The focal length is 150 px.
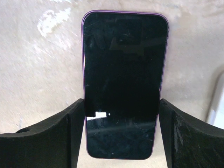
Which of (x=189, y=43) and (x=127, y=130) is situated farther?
(x=127, y=130)

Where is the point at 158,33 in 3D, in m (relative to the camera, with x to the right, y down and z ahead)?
(0.039, -0.042, 0.125)

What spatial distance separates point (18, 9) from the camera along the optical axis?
0.127 m

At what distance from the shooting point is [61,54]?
0.139 meters

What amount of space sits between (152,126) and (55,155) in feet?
0.322

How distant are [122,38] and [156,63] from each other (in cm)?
3.7

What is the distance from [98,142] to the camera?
0.158 meters

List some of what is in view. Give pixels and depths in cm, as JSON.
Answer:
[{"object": "purple-edged phone", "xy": [125, 63], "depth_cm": 13.4}]

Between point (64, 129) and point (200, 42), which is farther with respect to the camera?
point (200, 42)

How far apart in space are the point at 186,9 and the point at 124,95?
0.090m

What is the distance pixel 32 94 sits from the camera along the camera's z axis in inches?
6.09

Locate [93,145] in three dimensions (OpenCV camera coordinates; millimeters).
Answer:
(-19, 64, 159)

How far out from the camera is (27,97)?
0.157m

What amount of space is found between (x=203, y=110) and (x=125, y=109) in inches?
3.38

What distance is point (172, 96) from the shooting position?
0.150 m

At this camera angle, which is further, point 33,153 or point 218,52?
point 218,52

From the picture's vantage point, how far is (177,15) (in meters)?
0.123

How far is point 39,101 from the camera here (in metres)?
0.158
